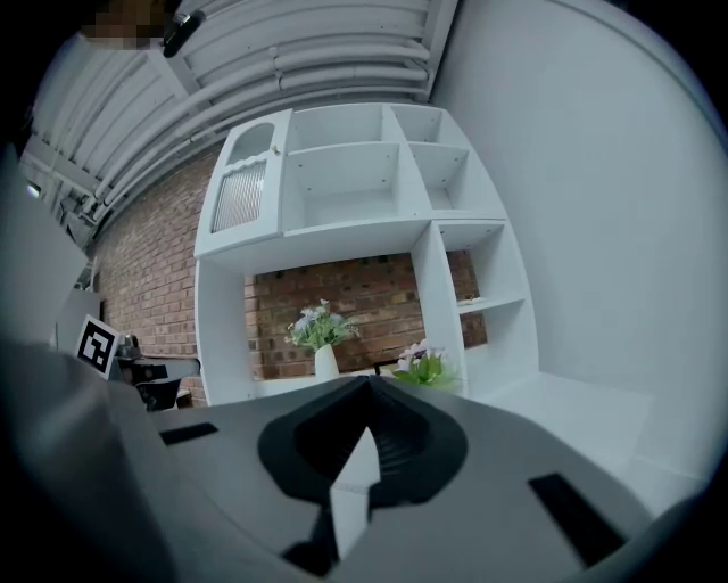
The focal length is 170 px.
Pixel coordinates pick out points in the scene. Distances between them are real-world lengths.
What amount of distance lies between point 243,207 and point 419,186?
1.734 ft

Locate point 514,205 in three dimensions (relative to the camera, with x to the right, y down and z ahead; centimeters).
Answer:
(67.8, -39.2, 59.4)

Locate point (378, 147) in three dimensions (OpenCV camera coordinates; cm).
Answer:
(3.8, -49.7, 49.2)

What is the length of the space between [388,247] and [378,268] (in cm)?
14.0

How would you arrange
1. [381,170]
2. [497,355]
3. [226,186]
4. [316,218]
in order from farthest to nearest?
[316,218], [381,170], [497,355], [226,186]

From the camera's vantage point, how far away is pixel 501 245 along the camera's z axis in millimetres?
481

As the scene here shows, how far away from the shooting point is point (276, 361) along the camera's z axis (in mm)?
649

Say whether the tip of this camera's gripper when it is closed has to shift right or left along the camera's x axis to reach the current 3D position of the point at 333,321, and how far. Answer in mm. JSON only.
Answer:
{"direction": "left", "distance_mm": 97}

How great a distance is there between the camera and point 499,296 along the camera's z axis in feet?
1.692

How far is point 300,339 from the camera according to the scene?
47.7 centimetres

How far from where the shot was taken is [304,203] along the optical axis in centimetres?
66.1

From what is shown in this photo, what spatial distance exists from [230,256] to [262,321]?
1.096 ft

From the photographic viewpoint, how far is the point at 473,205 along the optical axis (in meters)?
0.566

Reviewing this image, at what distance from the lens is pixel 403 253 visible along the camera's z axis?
738 millimetres

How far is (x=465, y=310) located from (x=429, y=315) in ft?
0.534

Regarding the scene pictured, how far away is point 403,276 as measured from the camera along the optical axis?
2.369 ft

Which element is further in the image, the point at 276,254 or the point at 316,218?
the point at 316,218

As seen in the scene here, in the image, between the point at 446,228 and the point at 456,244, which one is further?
the point at 456,244

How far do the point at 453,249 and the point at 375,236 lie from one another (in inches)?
14.17

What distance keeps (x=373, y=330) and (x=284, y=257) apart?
43.3 centimetres

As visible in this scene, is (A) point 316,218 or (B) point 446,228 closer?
(B) point 446,228

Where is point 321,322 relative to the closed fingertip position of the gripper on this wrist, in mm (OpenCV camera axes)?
(-131, 44, 395)

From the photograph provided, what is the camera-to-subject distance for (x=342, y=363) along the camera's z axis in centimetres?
65.8

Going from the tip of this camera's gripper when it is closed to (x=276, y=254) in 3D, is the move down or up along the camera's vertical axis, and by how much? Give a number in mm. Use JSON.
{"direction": "up", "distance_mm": 168}

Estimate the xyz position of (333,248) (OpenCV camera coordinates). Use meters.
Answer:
(-0.108, -0.136, 0.541)

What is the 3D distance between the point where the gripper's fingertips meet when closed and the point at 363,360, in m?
0.601

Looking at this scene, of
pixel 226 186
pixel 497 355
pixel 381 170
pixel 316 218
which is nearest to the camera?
pixel 226 186
